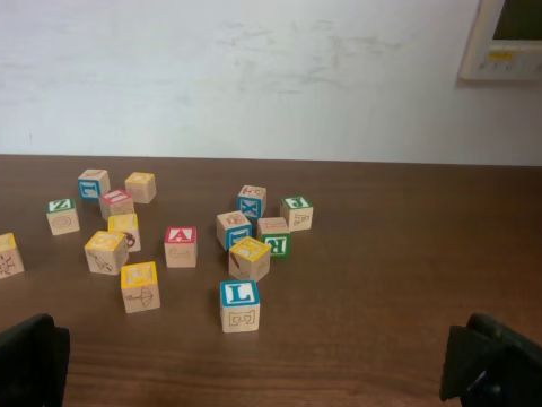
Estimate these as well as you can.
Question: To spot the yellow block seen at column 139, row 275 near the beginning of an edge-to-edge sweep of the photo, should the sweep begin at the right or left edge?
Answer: left

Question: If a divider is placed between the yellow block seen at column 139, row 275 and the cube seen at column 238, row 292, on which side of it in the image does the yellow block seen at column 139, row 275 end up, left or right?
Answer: left

